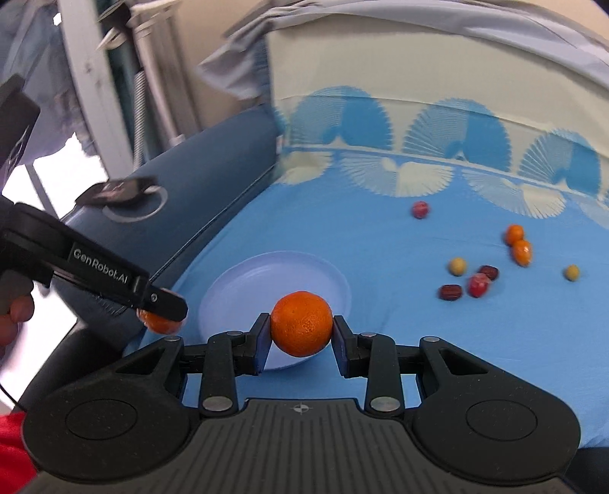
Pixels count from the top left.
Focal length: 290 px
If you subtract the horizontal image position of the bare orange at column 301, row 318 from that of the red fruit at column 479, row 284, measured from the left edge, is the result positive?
yes
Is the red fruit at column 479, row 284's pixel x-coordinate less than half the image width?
no
